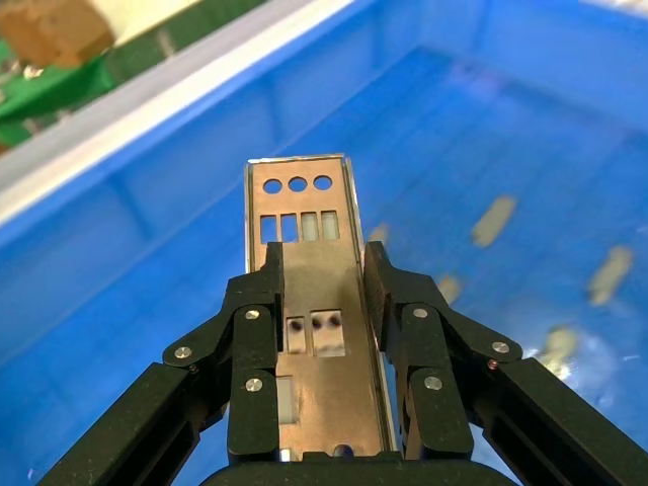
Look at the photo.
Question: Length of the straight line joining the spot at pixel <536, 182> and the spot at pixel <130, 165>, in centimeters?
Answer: 27.4 cm

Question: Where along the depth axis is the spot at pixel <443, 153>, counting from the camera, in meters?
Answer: 0.344 m

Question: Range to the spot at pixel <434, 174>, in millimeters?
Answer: 333 mm

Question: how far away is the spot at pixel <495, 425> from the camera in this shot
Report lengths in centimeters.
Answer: 10.9 cm

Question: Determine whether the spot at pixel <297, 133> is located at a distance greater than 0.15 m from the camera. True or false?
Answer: true

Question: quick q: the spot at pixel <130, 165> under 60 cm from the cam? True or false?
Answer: true

